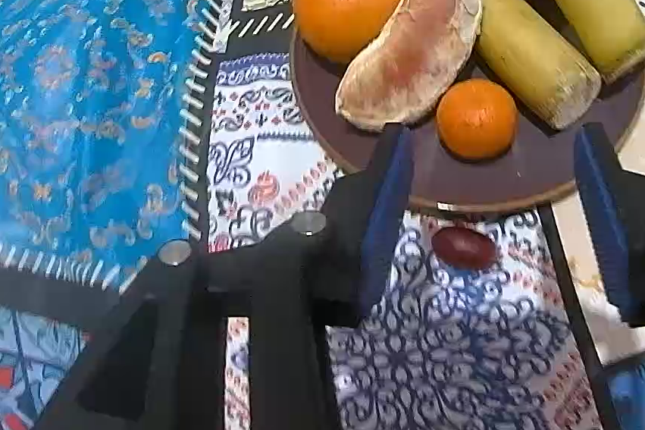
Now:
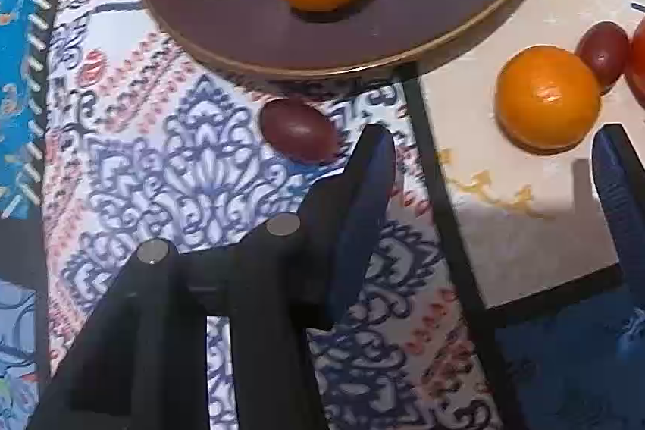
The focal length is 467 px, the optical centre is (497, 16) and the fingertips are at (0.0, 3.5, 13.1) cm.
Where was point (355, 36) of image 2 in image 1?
[505, 179]
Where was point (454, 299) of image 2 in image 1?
[579, 359]
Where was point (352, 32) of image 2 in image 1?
[502, 175]
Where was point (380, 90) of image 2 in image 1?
[523, 216]
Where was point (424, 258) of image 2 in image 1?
[559, 332]
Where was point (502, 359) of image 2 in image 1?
[611, 398]
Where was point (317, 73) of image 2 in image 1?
[479, 207]
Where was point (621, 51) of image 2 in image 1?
out of view
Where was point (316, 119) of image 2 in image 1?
[479, 240]
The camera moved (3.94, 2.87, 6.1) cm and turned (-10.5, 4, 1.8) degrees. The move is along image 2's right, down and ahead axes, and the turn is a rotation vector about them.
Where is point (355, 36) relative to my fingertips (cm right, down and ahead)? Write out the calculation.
Match in image 1: (505, 179)
Lens distortion: small
Corrected for the turn = (505, 179) rotated by (10.5, -4, -1.8) degrees = (476, 88)
Shift in x = 476 - 355 = 121 px
Pixels from centre = 476 - 497 = -21 px
Depth = (focal length × move right - pixels from centre × move ahead) / shift = (467 × 3.94 - (-21) × 6.1) / 121 = (1839.98 - (-128.1)) / 121 = 1968.08 / 121 = 16.3 cm
Right of the camera = (x - centre x) × depth / focal length = (355 - 497) × 16.3 / 467 = -5.0 cm
Down from the camera = (y - centre y) × depth / focal length = (36 - 16) × 16.3 / 467 = 0.7 cm
Offset = (right, down, depth) - fingertips = (-5.0, 0.7, 16.3) - (0.0, 3.5, 13.1) = (-5.0, -2.8, 3.2) cm
Between the fingers? no
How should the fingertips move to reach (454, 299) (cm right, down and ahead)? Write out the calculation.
Match in image 1: (579, 359)
Lens distortion: too large to triangulate
Depth by eye ≈ 11.9 cm
Right of the camera ≈ -1.3 cm
Down from the camera ≈ 8.3 cm
Offset = (right, down, depth) - fingertips = (-1.3, 8.3, 11.9) - (0.0, 3.5, 13.1) = (-1.3, 4.8, -1.2) cm
Between the fingers? no
